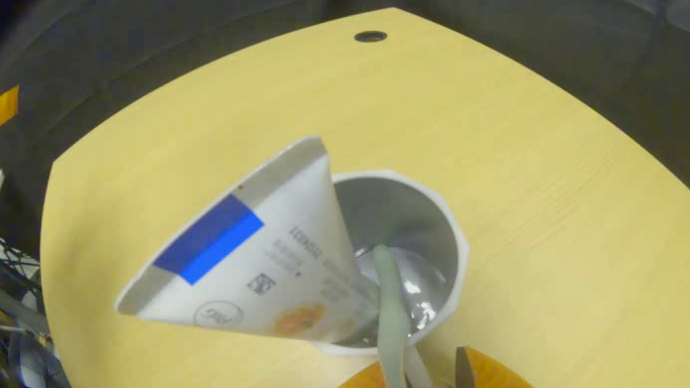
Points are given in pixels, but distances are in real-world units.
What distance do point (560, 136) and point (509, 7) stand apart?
359mm

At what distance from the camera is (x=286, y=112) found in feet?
1.098

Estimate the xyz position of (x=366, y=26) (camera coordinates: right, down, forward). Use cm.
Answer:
(1.6, -32.0, 47.0)

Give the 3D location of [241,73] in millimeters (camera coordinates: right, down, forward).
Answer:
(-157, -191, 410)

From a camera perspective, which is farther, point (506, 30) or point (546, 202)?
point (506, 30)

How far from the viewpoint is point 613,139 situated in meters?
0.267

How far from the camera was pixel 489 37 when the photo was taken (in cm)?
49.8

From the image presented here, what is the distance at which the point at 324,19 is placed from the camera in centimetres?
88.2

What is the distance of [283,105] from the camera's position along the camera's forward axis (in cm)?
34.3

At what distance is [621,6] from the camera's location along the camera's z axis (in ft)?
0.794

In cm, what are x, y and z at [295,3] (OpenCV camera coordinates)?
(-22.1, -72.6, 89.6)

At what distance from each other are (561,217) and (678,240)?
157mm

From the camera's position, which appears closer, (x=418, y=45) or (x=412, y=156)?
(x=412, y=156)

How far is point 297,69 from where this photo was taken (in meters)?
0.391

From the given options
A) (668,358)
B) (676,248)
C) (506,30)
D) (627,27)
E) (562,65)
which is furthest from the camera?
(506,30)

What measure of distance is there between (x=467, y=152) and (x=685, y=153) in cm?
33.9

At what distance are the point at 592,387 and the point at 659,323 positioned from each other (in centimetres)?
9.7

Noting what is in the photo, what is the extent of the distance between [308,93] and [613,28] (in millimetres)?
436

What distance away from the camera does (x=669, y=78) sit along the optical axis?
0.225 metres

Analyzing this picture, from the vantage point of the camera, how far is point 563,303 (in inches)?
6.89

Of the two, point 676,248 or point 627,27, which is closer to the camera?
point 676,248

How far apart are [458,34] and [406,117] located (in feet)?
0.866

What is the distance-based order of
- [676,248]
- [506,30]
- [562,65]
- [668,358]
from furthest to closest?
[506,30]
[562,65]
[676,248]
[668,358]
